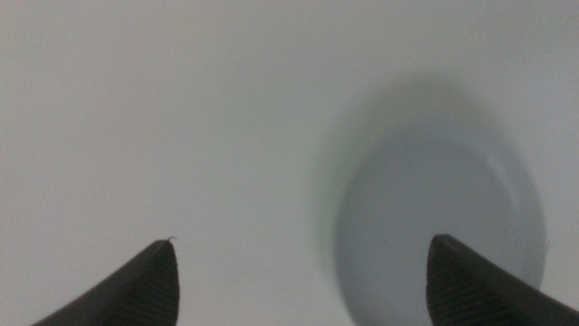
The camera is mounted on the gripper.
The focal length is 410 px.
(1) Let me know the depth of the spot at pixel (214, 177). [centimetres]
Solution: ~26.4 cm
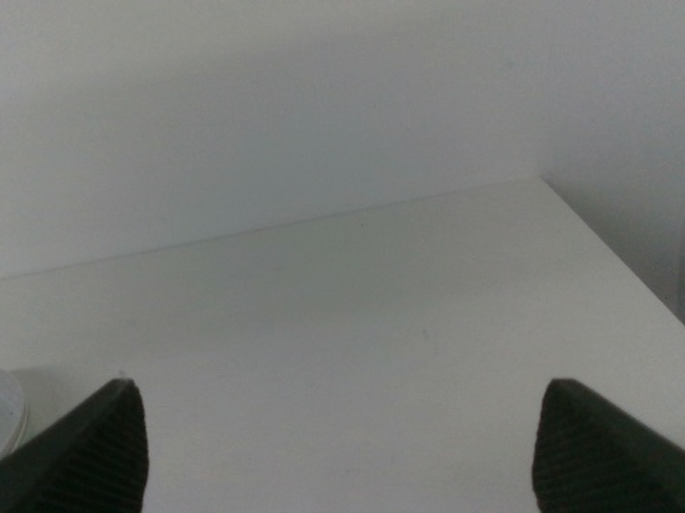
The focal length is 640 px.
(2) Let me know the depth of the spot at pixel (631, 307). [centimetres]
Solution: ~43.8 cm
